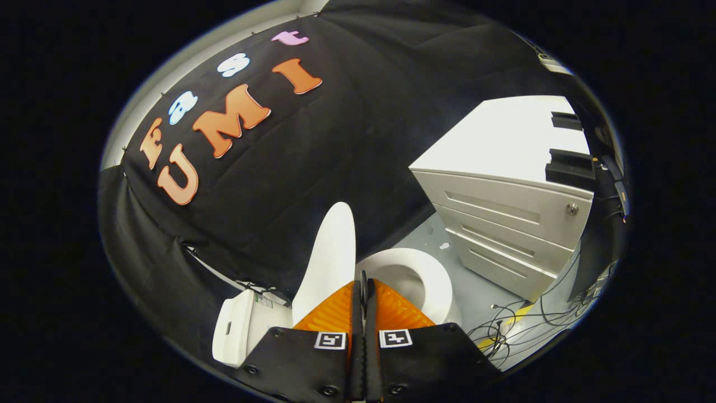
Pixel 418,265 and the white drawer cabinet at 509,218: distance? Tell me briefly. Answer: roughly 30.9 cm
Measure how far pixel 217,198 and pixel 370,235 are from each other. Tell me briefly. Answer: Roughly 112.7 cm.
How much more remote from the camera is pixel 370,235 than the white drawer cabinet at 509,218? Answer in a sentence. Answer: Pixel 370,235 is 105.8 cm farther back.
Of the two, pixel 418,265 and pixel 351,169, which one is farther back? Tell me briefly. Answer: Probably pixel 351,169.
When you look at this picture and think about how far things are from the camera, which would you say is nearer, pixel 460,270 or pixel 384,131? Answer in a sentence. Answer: Pretty sure it's pixel 460,270.
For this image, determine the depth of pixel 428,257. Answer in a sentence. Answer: The depth is 49.7 cm.
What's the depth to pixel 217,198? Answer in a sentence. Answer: Its depth is about 83.4 cm.
